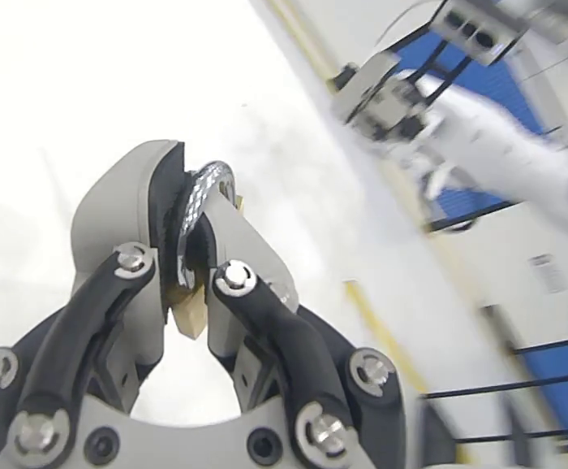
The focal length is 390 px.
(1) For my depth test, please say which of the spot at <179, 362> and the spot at <243, 294> is the farther object.
A: the spot at <179, 362>
B: the spot at <243, 294>
Solution: A
(2) For my depth test, please say which of the spot at <449, 153> and the spot at <466, 210> is the farther object.
A: the spot at <466, 210>
B: the spot at <449, 153>
Solution: A
(3) For my depth test, please say which of the spot at <387, 170> and the spot at <368, 236> is the farther object.
A: the spot at <368, 236>
B: the spot at <387, 170>
Solution: B
